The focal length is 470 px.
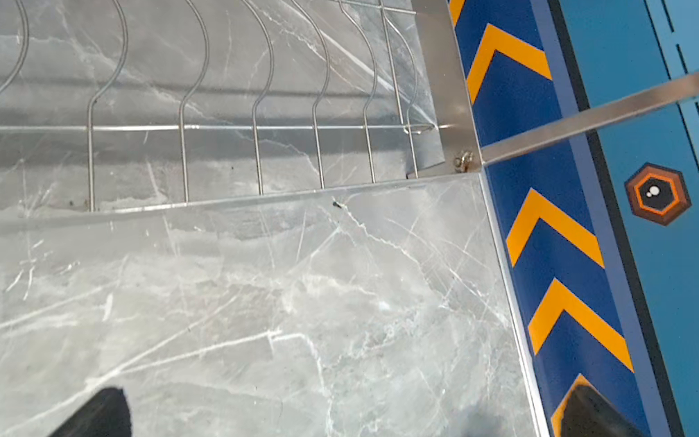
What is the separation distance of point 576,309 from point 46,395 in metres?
0.421

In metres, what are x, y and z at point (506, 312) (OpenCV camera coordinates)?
(0.133, 0.071, 0.411)

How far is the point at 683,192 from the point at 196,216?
365 mm

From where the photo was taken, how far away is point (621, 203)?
0.406 metres

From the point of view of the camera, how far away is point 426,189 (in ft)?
1.225

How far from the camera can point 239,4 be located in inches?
11.46

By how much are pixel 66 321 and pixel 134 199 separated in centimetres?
5.9

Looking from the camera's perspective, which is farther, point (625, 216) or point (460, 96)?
point (625, 216)

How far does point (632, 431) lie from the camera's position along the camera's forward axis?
8.5cm

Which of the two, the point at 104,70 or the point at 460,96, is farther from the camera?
the point at 460,96

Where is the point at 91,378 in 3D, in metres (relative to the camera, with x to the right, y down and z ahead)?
(-0.116, 0.065, 0.222)

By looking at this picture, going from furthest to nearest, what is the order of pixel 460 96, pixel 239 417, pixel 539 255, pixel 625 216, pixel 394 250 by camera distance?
pixel 539 255 → pixel 625 216 → pixel 394 250 → pixel 460 96 → pixel 239 417

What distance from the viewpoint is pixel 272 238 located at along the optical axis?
286 mm

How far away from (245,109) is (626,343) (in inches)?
14.72

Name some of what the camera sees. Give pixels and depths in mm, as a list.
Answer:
- yellow-chevron strip [493,45]: 473 mm

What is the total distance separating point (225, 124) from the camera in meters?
0.275

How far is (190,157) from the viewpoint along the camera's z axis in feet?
0.854

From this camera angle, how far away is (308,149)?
1.014ft
